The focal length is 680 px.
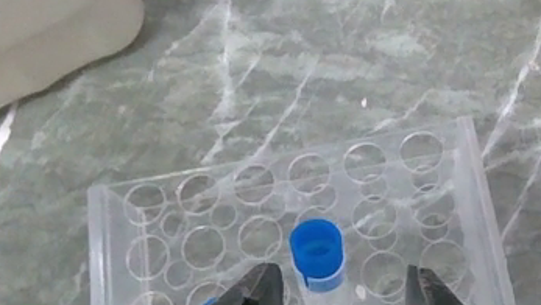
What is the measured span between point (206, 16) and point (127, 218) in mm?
93

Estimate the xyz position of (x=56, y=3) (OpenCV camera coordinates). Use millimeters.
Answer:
(-73, -51, 252)

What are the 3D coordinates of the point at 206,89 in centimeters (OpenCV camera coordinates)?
(-2.5, -2.5, 28.5)

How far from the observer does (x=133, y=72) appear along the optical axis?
297 mm

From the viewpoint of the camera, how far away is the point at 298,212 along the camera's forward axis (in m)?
0.256

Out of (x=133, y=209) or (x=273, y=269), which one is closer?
(x=273, y=269)

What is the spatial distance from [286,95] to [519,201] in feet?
0.331

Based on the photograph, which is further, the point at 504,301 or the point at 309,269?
the point at 504,301

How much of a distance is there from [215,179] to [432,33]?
10.4cm

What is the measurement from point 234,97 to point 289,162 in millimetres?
38

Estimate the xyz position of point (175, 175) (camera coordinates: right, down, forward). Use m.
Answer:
(-0.036, 0.009, 0.274)

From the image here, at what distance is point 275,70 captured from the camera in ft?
0.923

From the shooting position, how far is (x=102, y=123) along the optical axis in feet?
0.954

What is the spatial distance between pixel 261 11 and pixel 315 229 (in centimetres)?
15.2

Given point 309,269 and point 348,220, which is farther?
point 348,220

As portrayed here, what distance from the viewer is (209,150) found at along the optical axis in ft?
0.901

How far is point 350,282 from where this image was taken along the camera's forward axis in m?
0.241

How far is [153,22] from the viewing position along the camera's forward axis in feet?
0.997

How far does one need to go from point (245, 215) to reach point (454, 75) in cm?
9.8

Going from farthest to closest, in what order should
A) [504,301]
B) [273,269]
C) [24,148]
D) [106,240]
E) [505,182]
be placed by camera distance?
1. [24,148]
2. [106,240]
3. [505,182]
4. [504,301]
5. [273,269]

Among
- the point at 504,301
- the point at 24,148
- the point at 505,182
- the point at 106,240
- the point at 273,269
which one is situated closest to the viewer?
the point at 273,269

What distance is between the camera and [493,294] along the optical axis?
22.6 centimetres

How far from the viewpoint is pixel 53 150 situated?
0.956 ft
